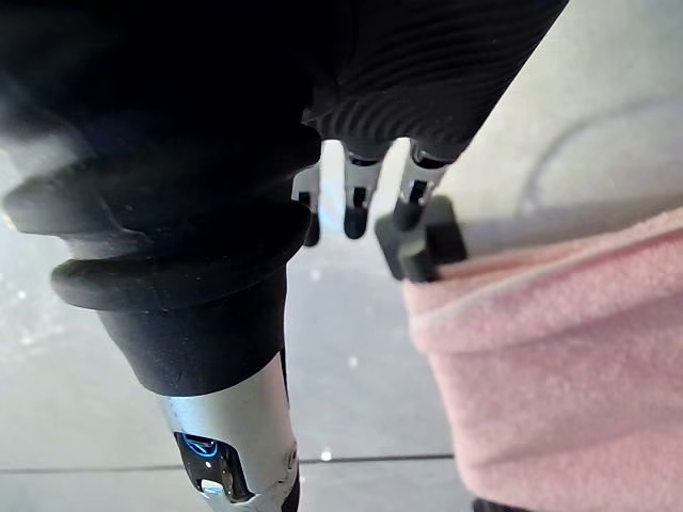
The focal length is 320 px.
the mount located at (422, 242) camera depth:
10.7 in
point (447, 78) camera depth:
3.0 in
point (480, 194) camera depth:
9.8 in
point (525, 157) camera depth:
9.1 in
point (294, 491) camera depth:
4.4 in
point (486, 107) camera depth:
3.5 in
